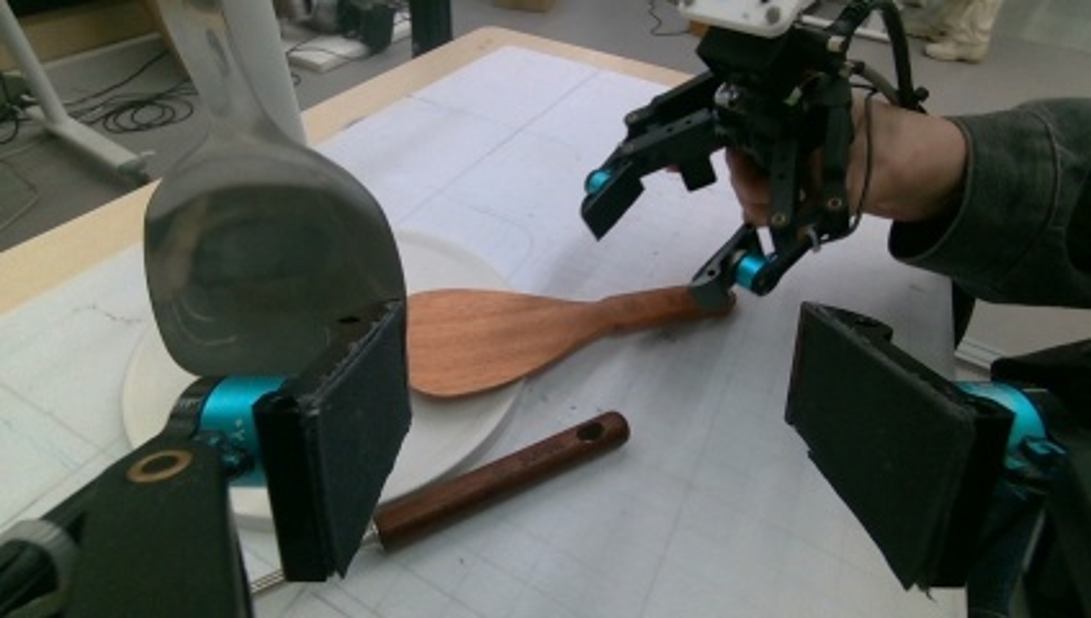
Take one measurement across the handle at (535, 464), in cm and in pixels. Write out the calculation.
Physical size ~ 12.2 cm
Endpoints: (380, 531), (626, 426)
Apparent size = sqrt((626 - 380)**2 + (531 - 426)**2) = 267 px
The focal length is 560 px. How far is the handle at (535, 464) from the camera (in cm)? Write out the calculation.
Distance from the camera = focal length * physical size / apparent size = 560 * 12.2 / 267 = 25.6 cm
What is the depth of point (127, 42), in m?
2.176
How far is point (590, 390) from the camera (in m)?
0.310
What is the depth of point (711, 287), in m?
0.245
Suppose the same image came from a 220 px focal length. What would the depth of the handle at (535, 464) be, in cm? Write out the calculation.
Distance from the camera = focal length * physical size / apparent size = 220 * 12.2 / 267 = 10.1 cm
